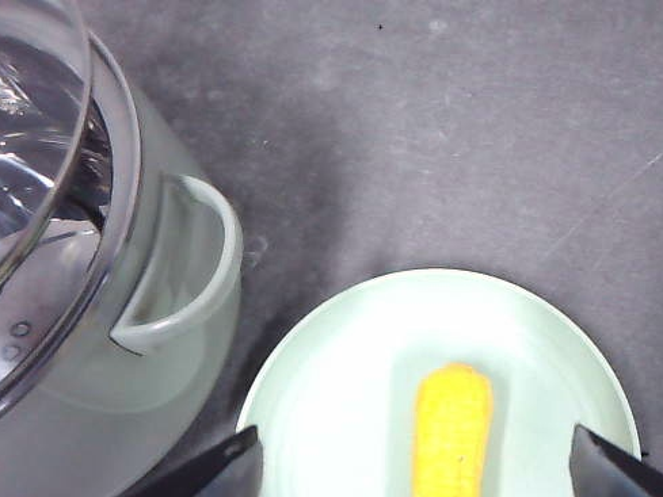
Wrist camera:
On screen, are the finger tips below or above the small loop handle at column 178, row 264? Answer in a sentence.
In the shot, the finger tips are below the small loop handle at column 178, row 264.
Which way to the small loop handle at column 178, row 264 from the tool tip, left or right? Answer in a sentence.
To line up with the small loop handle at column 178, row 264, the gripper must shift left.
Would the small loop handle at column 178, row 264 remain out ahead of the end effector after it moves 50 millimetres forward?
Yep.
